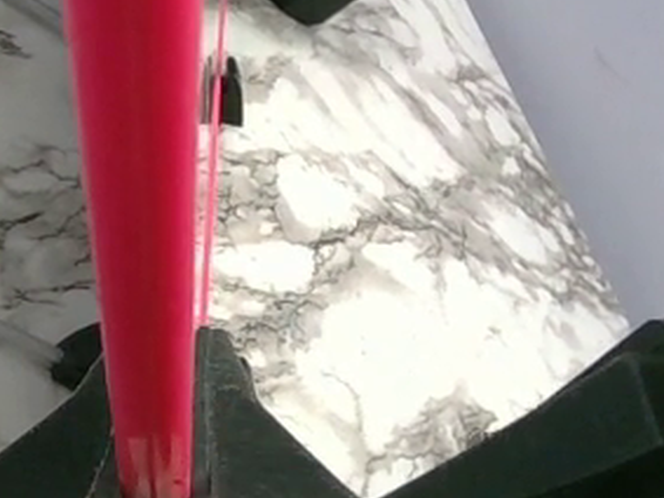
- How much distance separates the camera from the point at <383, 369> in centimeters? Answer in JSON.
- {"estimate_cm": 44}
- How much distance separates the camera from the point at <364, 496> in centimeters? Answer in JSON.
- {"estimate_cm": 38}
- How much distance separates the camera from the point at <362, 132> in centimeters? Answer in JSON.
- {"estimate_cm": 55}
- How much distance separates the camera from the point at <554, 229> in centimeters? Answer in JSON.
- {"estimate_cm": 74}
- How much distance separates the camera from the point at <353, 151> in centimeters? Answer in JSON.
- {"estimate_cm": 53}
